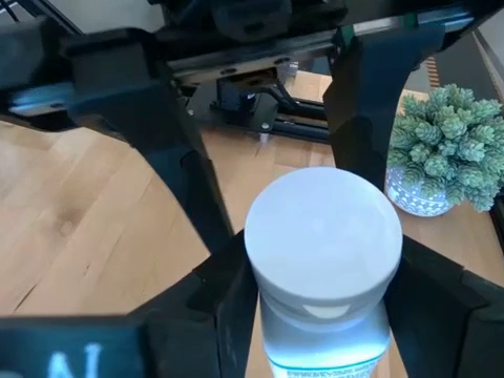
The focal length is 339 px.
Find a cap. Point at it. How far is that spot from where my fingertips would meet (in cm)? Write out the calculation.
Where the fingertips would meet: pixel (317, 248), depth ≈ 10.9 cm
Cap: pixel (323, 237), depth ≈ 8.2 cm
Forward = object depth − fingertip depth = 8.2 − 10.9 = -2.7 cm
Right of the fingertips ≈ -0.1 cm
Down from the fingertips ≈ -0.7 cm
Total distance = √(forward² + right² + down²) = √((-2.7)² + (-0.1)² + (-0.7)²) = 2.8 cm
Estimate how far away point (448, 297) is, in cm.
6.5
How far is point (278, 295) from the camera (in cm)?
7.9
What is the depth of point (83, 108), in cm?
10.0
